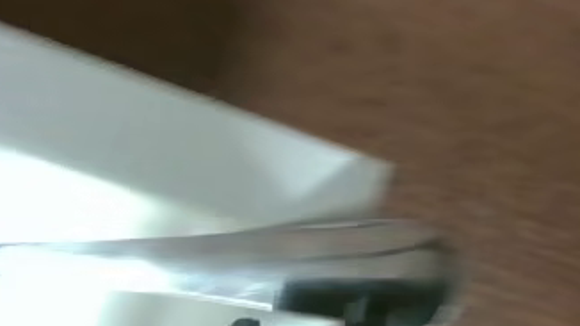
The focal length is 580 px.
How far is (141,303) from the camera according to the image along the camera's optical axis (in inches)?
6.05

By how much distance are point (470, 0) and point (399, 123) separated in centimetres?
4.3

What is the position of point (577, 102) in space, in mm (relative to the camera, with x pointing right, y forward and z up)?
(88, 174, 19)

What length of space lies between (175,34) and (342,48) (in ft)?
0.153

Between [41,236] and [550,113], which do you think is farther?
[550,113]

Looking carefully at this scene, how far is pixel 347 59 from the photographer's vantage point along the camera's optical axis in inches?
6.41

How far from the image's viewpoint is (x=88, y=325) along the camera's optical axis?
0.152m

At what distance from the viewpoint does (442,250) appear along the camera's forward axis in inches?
6.63

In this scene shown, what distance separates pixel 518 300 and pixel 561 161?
4.4 centimetres

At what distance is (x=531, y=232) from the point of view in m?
0.173

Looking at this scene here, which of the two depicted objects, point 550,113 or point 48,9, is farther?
point 550,113

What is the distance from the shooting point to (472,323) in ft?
0.560

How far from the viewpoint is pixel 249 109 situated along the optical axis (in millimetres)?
159

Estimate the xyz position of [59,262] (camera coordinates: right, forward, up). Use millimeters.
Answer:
(-59, 150, -25)

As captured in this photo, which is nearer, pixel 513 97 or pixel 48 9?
pixel 48 9

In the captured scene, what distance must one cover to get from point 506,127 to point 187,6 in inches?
3.89

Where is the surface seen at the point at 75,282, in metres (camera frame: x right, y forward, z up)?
(-0.055, 0.151, -0.031)

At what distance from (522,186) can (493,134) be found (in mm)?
18

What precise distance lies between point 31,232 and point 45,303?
19 millimetres

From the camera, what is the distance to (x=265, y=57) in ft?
0.522

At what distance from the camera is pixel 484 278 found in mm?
171
